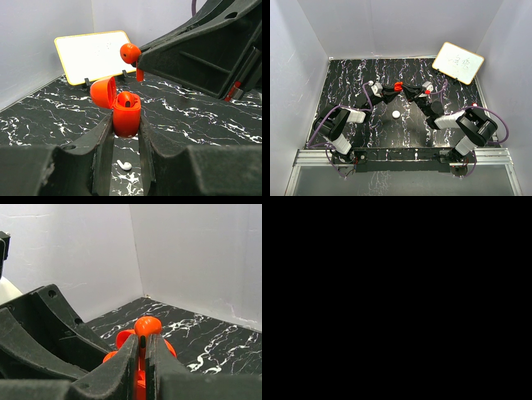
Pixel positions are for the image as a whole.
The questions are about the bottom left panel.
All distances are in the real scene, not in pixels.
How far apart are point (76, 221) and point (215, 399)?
2.511 ft

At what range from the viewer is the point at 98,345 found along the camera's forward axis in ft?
0.667

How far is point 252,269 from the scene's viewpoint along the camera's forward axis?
1.899 ft

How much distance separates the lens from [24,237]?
26.11 inches

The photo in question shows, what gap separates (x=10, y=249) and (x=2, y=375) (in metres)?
0.537

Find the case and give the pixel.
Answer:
(118, 341)

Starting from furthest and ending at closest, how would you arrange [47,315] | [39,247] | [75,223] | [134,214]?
[134,214] > [75,223] > [39,247] > [47,315]

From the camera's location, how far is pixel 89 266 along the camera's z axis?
31.20 inches

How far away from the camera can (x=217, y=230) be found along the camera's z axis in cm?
61.8

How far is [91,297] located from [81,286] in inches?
2.07

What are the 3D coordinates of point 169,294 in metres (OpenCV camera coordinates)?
(0.133, -0.025, 0.832)

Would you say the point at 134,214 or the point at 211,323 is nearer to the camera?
the point at 211,323

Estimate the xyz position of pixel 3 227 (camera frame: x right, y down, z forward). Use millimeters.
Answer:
(-303, -178, 632)

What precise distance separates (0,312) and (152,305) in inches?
26.20

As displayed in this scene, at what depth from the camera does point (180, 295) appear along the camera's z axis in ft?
2.619

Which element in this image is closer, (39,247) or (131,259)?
(39,247)

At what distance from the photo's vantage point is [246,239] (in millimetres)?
566

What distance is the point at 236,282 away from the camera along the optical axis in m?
0.624
